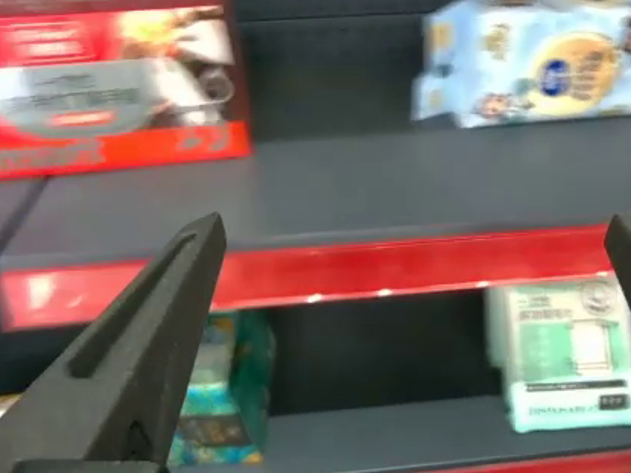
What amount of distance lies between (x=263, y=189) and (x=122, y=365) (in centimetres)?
32.3

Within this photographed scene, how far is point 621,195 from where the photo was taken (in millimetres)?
352

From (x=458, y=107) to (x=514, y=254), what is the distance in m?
0.169

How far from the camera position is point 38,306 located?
39.3cm

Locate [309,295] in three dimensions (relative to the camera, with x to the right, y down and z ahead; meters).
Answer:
(-0.003, 0.043, 0.365)

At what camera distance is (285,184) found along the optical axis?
0.405 meters

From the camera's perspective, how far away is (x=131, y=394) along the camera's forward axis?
85 millimetres

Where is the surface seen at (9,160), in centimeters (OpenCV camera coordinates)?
(-24.8, -6.2, 44.5)

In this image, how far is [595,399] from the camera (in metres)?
0.610

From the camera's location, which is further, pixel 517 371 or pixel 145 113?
pixel 517 371

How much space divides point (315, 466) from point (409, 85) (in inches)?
19.11

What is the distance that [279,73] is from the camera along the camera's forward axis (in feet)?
1.835

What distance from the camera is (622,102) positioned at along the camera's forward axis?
1.371 ft

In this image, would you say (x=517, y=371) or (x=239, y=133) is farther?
(x=517, y=371)

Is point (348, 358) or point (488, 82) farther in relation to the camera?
point (348, 358)

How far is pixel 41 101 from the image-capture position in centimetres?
40.9

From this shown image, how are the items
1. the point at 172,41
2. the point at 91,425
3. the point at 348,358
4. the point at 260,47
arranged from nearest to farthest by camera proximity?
1. the point at 91,425
2. the point at 172,41
3. the point at 260,47
4. the point at 348,358

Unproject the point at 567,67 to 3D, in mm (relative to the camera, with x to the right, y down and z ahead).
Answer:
(211, -142, 397)

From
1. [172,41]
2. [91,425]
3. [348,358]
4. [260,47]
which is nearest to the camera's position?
[91,425]

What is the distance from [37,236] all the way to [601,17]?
0.464 m

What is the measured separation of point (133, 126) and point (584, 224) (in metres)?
0.354

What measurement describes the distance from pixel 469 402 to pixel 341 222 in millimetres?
437

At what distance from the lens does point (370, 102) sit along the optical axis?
494 mm
